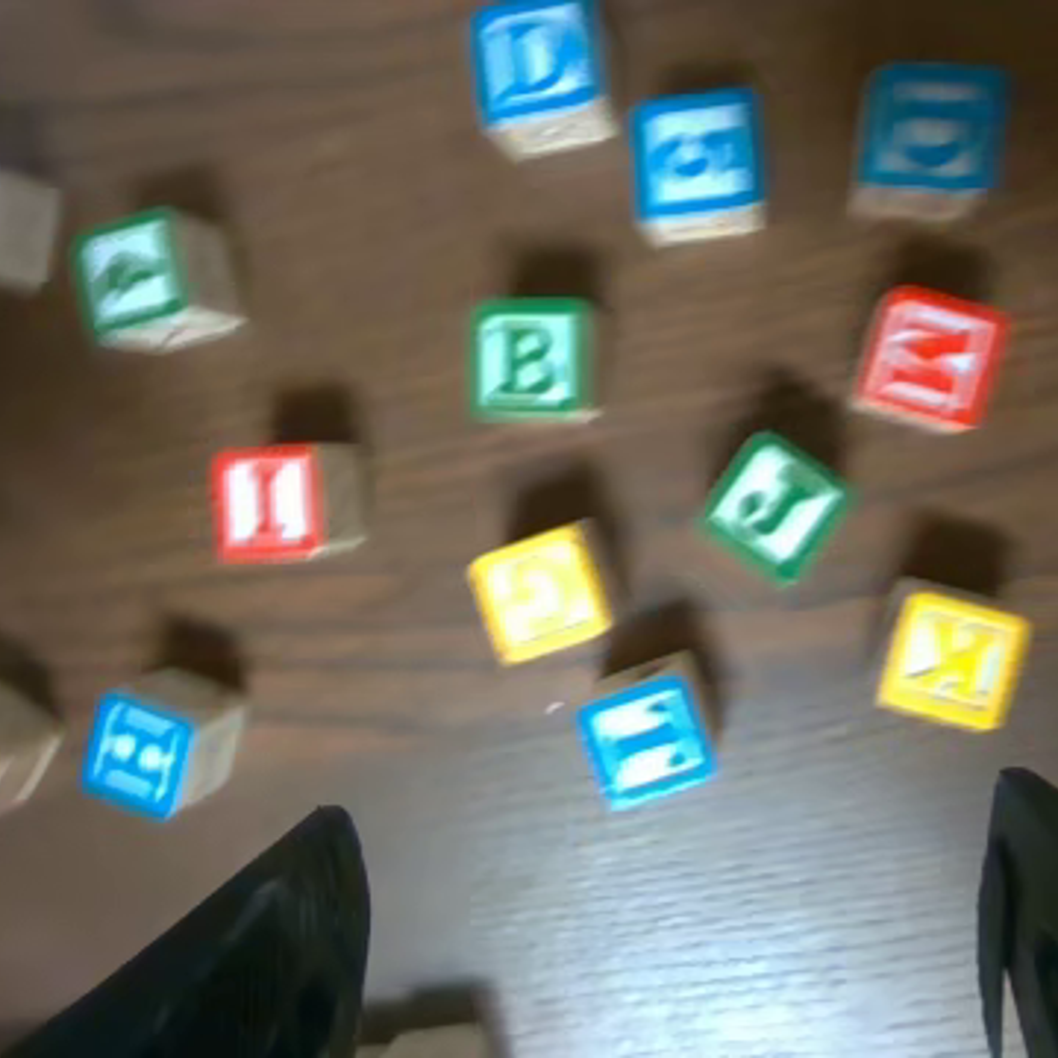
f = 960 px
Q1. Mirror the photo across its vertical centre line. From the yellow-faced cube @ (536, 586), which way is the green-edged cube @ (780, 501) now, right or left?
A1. Left

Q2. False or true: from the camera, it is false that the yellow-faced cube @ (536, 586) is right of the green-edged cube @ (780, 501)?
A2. True

